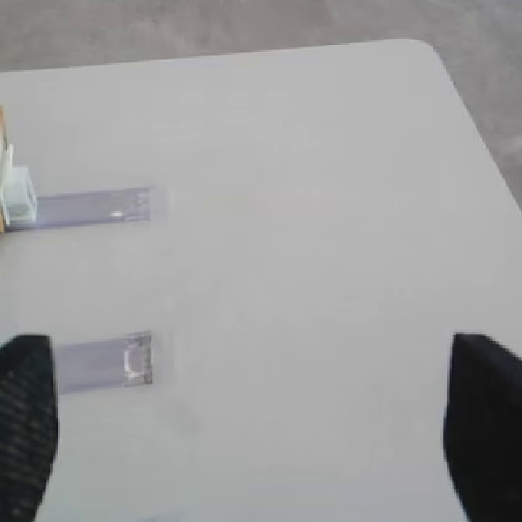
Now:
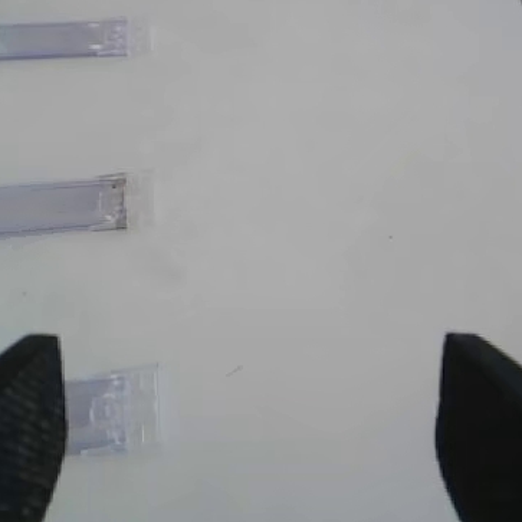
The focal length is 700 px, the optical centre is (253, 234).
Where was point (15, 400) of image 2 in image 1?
on the gripper
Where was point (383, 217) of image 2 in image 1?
[375, 364]
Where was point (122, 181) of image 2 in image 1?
[148, 339]
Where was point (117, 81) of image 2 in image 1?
[140, 243]
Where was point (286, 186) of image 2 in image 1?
[290, 337]
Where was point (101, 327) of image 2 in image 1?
[133, 477]
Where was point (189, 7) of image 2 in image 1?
[200, 172]
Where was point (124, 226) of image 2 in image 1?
[150, 381]
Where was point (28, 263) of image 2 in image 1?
[68, 419]
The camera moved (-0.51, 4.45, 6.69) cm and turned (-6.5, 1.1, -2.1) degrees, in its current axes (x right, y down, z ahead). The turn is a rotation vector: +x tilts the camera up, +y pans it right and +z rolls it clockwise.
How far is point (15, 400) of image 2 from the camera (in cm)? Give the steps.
Same point in image 1: it moves with the camera, so can't triangulate
Depth ≈ 9.8 cm
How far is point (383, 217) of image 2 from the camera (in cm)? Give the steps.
Same point in image 1: (375, 364)
Lens distortion: small
Without the rotation = (375, 364) rotated by (6.5, -1.1, 2.1) degrees = (356, 287)
Disparity in y = 287 - 217 = 70 px
Pixels from centre = 287 - 234 = 53 px
Depth = (focal length × move down - pixels from centre × move ahead) / disparity = (700 × 4.45 - 53 × 6.69) / 70 = (3115 - 354.57) / 70 = 2760.43 / 70 = 39.4 cm
